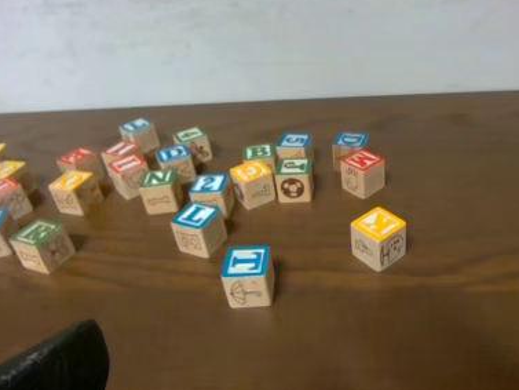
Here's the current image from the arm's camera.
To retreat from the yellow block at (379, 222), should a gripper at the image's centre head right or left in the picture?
Left
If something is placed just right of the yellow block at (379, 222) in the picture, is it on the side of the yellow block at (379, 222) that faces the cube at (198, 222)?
No
